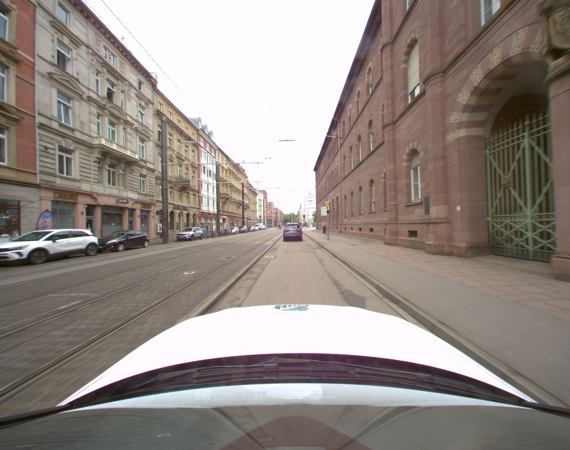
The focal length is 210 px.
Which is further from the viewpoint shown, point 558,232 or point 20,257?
point 20,257

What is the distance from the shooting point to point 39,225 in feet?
45.0

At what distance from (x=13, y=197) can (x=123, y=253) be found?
263 inches

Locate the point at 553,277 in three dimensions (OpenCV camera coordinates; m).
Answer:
(5.85, 1.18, 4.72)

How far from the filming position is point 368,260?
7.98 meters

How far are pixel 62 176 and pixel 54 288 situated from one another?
15.3m

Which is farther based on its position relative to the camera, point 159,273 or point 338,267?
point 338,267

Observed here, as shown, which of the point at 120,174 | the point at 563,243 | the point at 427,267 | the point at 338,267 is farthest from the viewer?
the point at 120,174

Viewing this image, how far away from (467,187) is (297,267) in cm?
692

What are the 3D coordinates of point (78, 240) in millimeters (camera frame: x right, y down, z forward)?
(-11556, 895, 11688)

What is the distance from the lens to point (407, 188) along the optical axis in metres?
11.7

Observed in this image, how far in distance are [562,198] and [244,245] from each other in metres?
14.7

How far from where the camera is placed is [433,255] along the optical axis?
27.9 ft

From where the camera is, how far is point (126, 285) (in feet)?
17.4

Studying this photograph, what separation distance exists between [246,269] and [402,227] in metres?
9.32

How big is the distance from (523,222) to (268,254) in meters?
9.54

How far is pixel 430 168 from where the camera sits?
29.6ft

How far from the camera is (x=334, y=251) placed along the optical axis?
1122 centimetres

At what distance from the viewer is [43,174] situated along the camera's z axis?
14.1 metres

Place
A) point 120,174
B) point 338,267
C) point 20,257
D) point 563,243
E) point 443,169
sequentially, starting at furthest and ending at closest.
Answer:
point 120,174
point 20,257
point 443,169
point 338,267
point 563,243

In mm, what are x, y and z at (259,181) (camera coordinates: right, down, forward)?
(-2996, -4158, 21437)

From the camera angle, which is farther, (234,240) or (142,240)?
(234,240)

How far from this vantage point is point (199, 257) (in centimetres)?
994
